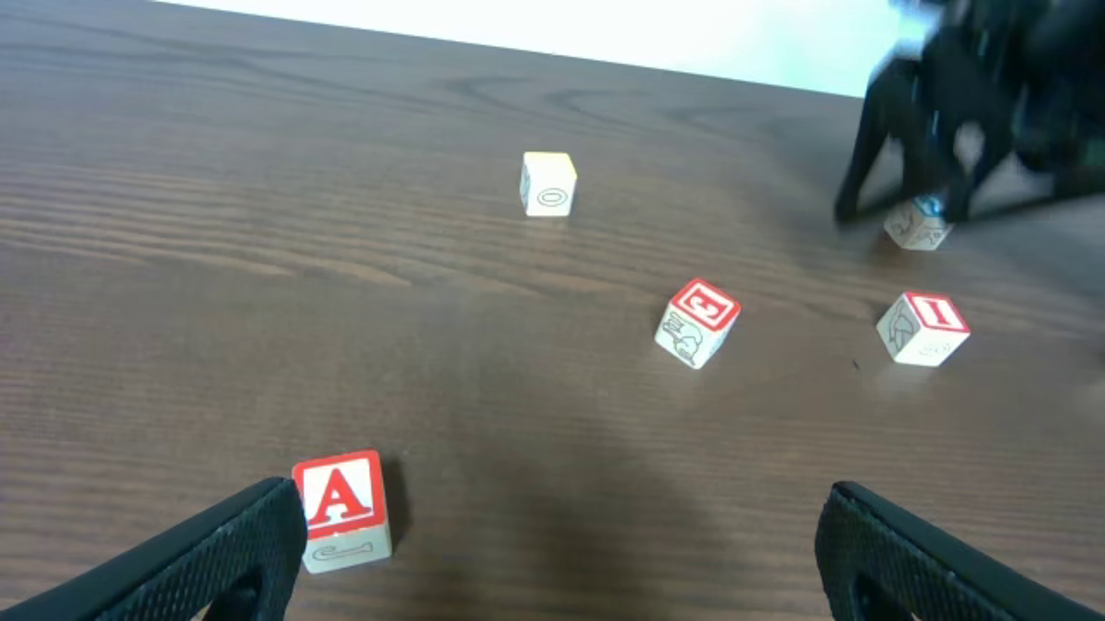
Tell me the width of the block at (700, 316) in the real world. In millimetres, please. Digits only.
33

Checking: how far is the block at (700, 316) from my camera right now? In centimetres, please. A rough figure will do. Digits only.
29

